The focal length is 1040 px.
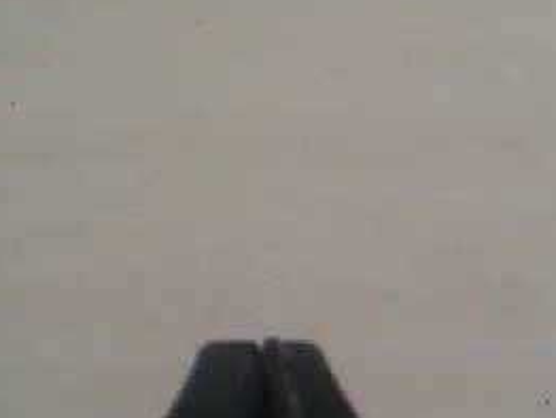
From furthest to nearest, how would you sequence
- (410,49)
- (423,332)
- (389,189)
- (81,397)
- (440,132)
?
(410,49)
(440,132)
(389,189)
(423,332)
(81,397)

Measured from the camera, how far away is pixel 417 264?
0.41 metres

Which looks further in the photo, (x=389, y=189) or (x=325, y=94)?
(x=325, y=94)

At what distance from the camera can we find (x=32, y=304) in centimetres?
36.4

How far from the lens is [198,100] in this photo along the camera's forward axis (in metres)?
0.48

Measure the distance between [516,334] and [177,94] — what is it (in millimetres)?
191

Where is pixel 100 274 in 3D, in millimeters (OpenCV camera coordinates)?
(-64, 24, 380)

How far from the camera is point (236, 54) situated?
1.691ft

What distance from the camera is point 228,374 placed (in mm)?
106

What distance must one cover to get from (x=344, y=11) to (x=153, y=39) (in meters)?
0.11

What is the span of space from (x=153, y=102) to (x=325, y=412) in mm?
385

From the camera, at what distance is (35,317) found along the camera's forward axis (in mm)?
360

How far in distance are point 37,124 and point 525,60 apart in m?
0.26

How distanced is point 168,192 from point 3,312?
0.299 feet

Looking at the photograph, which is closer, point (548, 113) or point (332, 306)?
point (332, 306)

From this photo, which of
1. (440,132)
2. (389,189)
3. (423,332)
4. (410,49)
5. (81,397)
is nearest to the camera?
(81,397)

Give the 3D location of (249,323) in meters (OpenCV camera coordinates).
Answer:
(-0.010, 0.040, 0.370)

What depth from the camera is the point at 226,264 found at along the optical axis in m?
0.39

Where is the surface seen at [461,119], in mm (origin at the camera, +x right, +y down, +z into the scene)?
(87, -42, 494)

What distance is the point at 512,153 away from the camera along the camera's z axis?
0.48m

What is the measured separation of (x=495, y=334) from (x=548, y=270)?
0.05 m

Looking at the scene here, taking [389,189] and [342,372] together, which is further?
[389,189]

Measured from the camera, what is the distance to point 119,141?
446 millimetres
